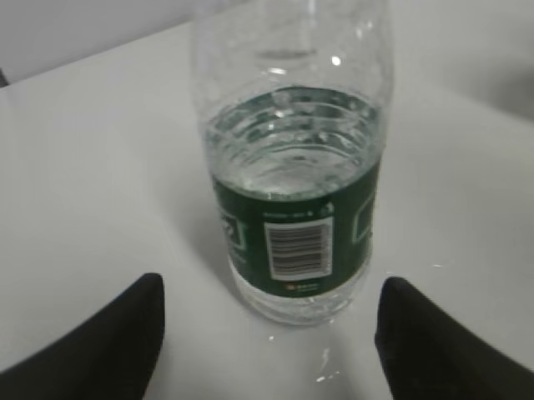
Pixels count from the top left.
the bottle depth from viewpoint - 4.5 inches
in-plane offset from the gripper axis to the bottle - 0.2 inches to the right; 1.3 inches up
